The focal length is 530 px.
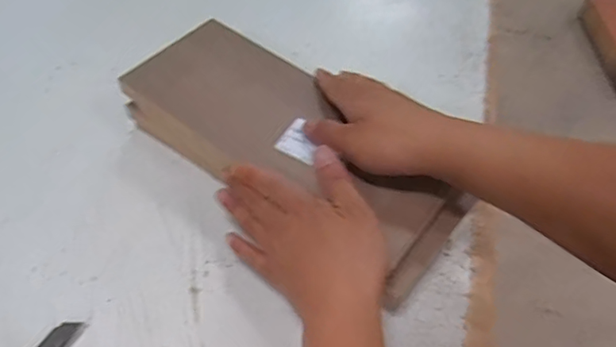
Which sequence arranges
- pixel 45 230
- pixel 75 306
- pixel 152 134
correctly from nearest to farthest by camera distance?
pixel 75 306 → pixel 45 230 → pixel 152 134

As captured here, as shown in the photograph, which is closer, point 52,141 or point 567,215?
point 567,215

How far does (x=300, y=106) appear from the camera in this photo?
46.7 cm

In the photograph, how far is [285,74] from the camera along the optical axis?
0.492 meters

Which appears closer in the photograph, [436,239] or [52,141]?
[436,239]

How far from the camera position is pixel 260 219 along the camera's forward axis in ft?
1.320

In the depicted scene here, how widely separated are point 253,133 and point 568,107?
5.438 feet

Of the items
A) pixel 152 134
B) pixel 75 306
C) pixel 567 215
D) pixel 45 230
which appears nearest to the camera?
pixel 567 215

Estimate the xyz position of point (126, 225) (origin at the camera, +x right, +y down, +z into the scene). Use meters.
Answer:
(-0.162, 0.046, 0.473)

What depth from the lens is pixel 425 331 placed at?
42.2cm

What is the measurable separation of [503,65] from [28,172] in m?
1.668

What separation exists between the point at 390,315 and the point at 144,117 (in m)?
0.289

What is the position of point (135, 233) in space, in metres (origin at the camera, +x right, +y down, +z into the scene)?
(-0.152, 0.052, 0.468)

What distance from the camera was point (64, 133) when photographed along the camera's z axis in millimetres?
544

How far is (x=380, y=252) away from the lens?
13.62 inches

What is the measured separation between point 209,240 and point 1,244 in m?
0.179

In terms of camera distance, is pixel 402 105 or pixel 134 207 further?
pixel 134 207

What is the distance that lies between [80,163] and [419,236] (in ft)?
1.085

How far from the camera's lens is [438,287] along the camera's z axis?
0.447 metres

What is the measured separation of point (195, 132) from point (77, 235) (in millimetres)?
140

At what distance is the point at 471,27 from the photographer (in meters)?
0.664

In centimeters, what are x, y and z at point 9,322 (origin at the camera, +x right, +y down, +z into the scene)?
(-23.4, 11.7, 41.8)

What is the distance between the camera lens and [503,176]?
0.348 meters
